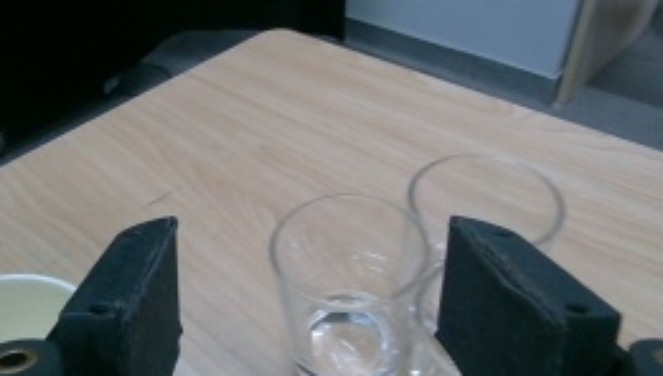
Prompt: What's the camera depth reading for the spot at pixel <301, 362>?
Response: 28cm or so.

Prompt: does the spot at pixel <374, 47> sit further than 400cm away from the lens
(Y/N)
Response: N

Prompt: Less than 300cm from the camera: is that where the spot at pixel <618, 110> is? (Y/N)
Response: Y

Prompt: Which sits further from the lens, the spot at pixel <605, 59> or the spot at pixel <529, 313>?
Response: The more distant is the spot at pixel <605, 59>.

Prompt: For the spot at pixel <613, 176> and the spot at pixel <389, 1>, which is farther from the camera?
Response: The spot at pixel <389, 1>.

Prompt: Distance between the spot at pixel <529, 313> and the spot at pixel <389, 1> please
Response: Roughly 182cm in a straight line.

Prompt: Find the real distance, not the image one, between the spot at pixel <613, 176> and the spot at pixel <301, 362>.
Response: That's roughly 28cm.

